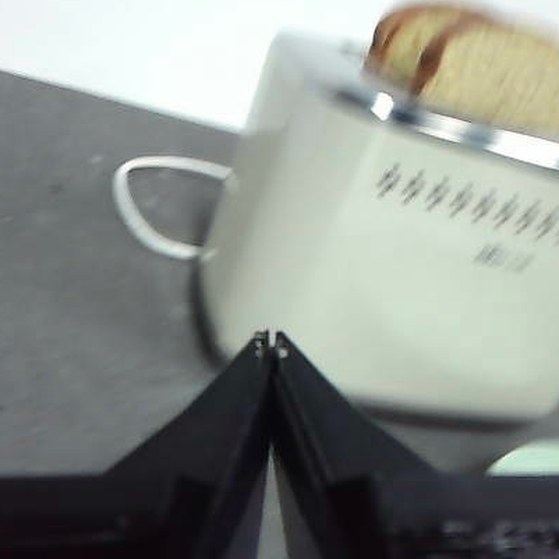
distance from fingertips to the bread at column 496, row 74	0.311 meters
